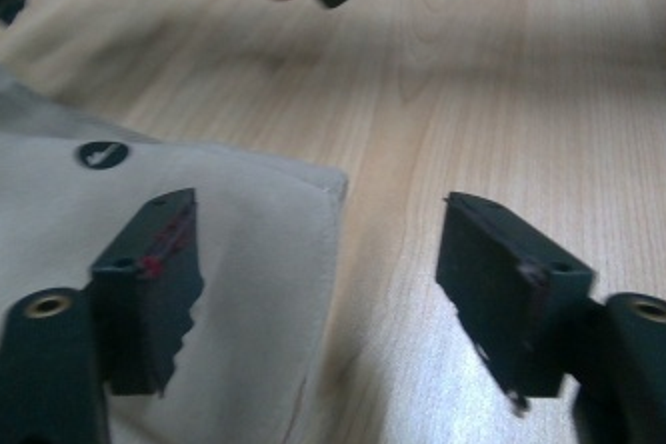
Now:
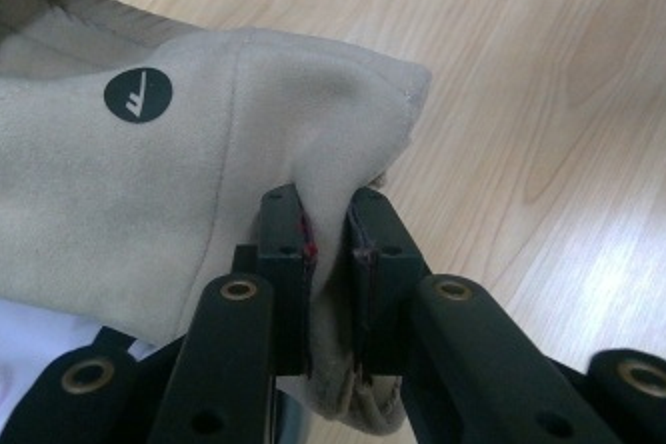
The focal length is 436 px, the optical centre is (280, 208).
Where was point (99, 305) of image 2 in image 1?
out of view
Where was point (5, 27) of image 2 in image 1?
moved
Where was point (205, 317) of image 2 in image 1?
on the gripper
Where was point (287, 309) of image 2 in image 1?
on the gripper
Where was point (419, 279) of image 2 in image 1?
on the gripper
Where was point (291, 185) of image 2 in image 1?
moved
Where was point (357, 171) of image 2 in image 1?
moved
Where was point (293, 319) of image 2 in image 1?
on the gripper
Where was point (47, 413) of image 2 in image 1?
on the gripper
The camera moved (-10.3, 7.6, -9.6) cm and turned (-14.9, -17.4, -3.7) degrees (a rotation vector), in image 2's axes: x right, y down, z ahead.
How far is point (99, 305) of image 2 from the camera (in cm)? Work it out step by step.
Match in image 1: out of view, so can't triangulate
Estimated depth ≈ 10.9 cm
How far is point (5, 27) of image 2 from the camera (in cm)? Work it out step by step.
Match in image 1: it moved, so can't triangulate
Estimated depth ≈ 11.9 cm
